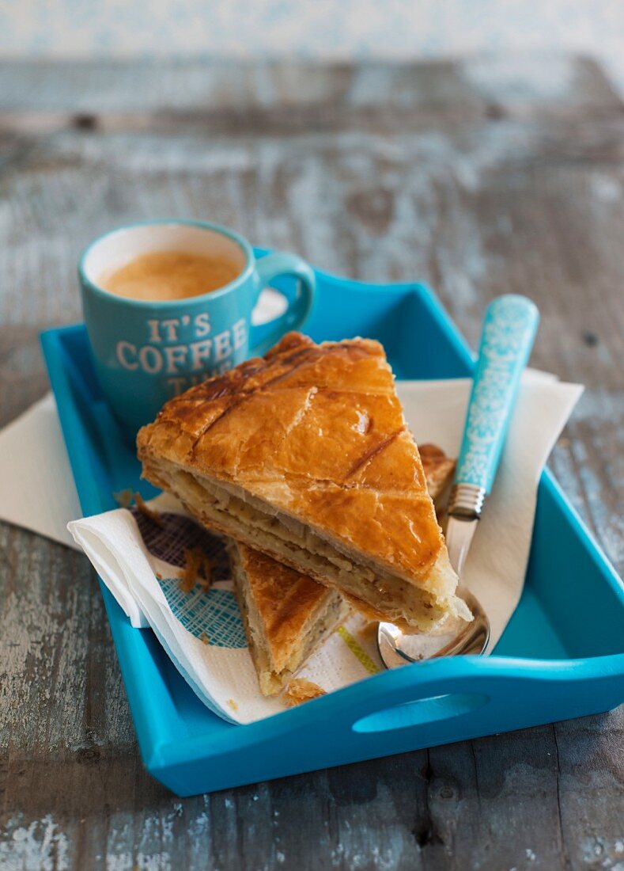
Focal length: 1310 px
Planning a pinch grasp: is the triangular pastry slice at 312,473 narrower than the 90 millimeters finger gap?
Yes
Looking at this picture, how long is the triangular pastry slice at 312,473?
112 millimeters
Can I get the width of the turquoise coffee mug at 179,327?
59 millimeters
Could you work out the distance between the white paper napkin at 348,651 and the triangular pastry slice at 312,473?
57 millimeters
